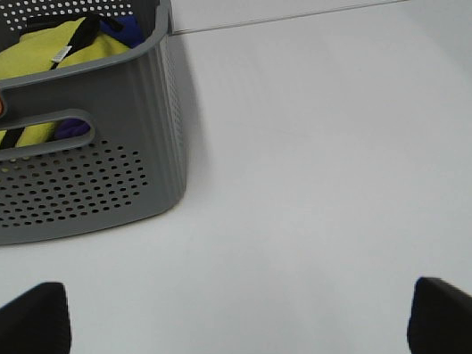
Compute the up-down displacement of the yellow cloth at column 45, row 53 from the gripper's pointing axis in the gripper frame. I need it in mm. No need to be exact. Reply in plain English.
You need 45 mm up.
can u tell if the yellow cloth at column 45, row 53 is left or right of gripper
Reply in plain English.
It's left for the yellow cloth at column 45, row 53.
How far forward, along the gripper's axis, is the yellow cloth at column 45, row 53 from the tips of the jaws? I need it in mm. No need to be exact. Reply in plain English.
389 mm.
